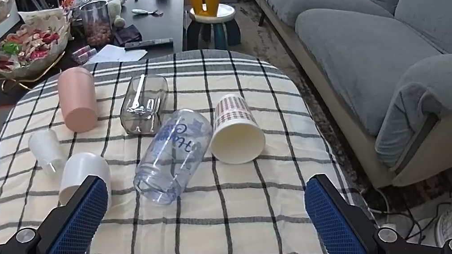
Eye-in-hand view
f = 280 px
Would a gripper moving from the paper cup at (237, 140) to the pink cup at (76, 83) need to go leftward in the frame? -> Yes.
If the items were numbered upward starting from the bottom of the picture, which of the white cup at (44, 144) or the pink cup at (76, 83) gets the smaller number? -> The white cup.
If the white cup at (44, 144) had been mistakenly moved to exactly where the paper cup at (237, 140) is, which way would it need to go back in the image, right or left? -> Left.
